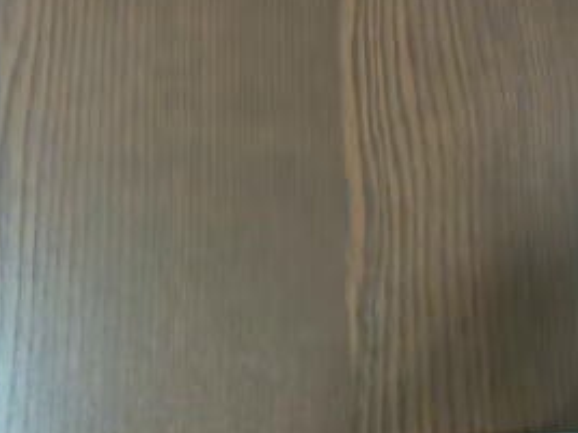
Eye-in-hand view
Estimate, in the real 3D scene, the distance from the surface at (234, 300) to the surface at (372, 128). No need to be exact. Around 13 cm
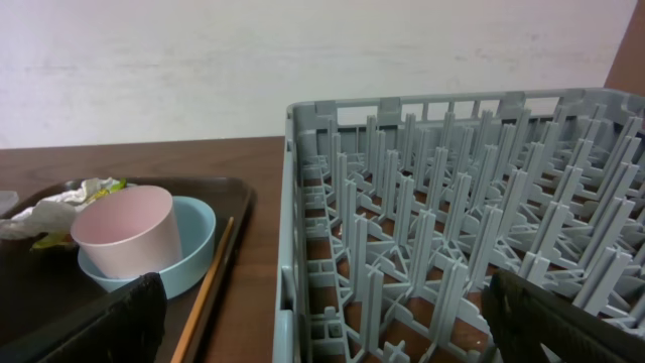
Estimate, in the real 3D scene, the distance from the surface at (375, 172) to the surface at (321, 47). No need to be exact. Around 25 cm
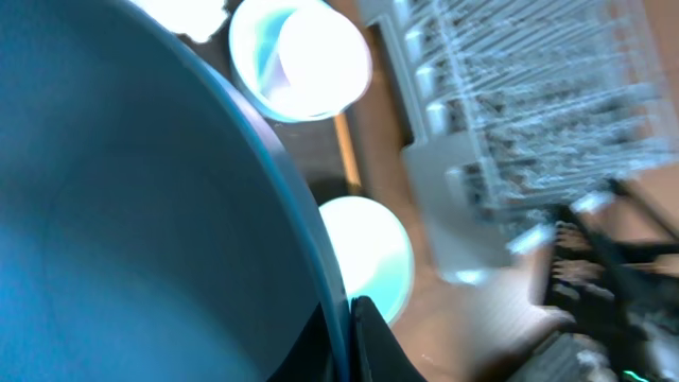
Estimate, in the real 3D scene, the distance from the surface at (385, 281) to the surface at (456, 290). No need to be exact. Around 13 cm
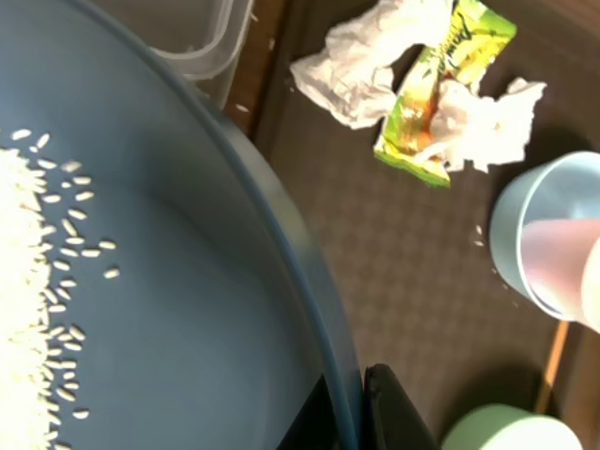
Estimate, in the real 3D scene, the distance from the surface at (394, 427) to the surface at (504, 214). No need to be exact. Around 27 cm
